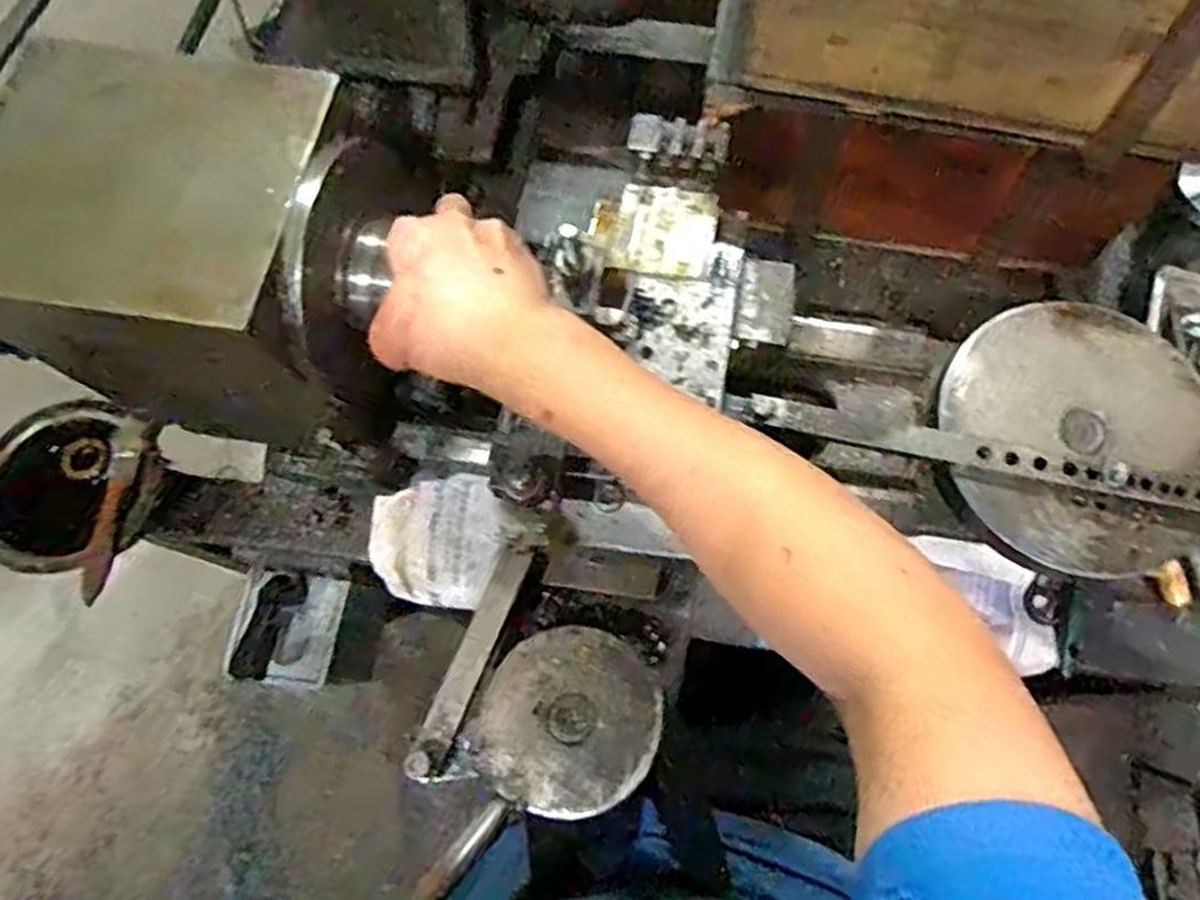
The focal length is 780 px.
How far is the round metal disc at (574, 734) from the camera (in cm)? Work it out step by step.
Edges: (461, 734), (662, 734)
Actual size: about 11.0 cm
Size in the image = 662 - 461 = 201 px
Distance from the camera = focal length * actual size / size in the image = 780 * 11.0 / 201 = 42.7 cm
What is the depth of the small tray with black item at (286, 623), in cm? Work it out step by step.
Edges: (298, 574), (272, 685)
Actual size: about 9.6 cm
Size in the image = sqrt((298 - 272)^2 + (685 - 574)^2) = 114 px
Distance from the camera = focal length * actual size / size in the image = 780 * 9.6 / 114 = 65.7 cm
